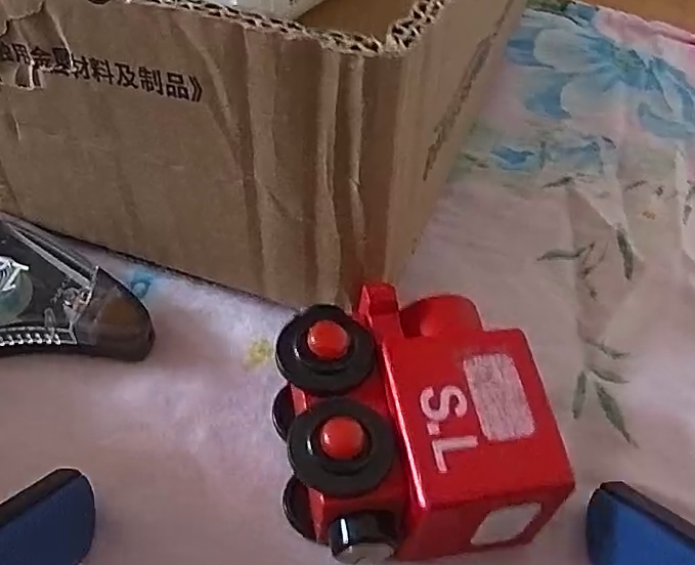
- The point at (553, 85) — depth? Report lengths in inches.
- 9.7 inches.
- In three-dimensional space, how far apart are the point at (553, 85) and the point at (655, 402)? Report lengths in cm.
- 12.4 centimetres.
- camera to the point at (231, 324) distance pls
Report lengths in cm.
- 17.8 centimetres.
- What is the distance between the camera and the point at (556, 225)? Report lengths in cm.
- 20.2 centimetres.
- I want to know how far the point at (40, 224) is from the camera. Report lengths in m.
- 0.188 metres.
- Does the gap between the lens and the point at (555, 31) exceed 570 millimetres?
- No.
